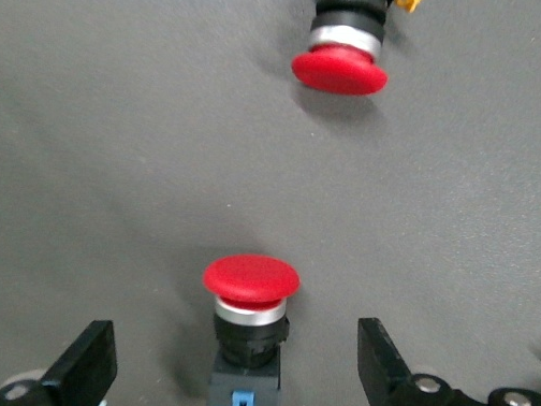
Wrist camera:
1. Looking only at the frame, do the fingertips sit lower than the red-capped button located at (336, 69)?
Yes
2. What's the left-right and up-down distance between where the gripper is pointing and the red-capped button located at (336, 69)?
Right 1.5 in; up 4.2 in
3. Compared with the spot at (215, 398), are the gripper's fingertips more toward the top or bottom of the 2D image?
Top
